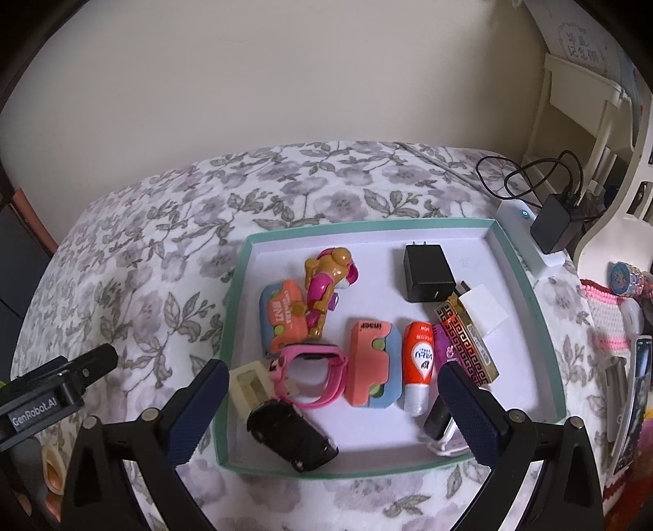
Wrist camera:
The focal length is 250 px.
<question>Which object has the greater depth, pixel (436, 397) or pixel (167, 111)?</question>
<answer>pixel (167, 111)</answer>
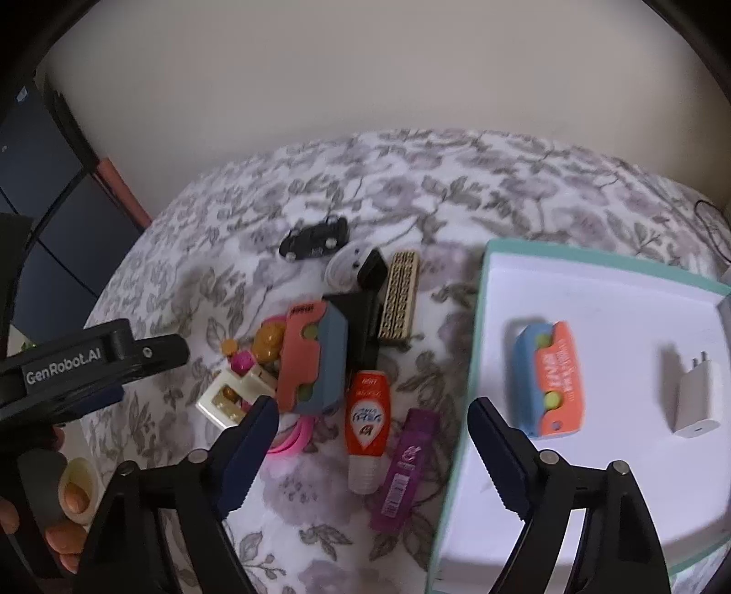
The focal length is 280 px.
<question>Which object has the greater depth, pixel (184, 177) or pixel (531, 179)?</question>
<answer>pixel (184, 177)</answer>
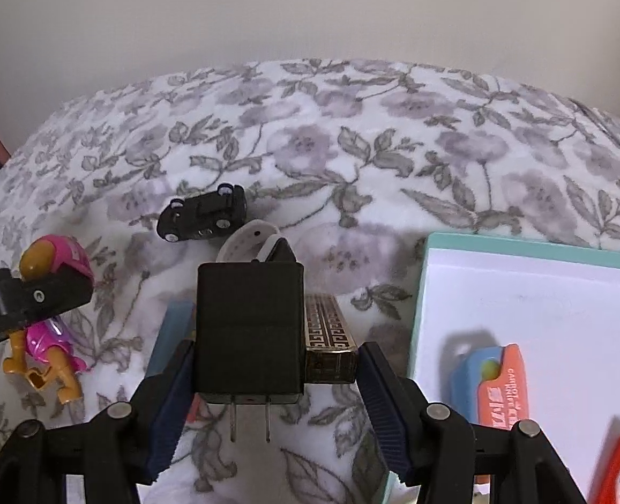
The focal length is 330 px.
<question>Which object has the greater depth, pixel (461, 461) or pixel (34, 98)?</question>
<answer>pixel (34, 98)</answer>
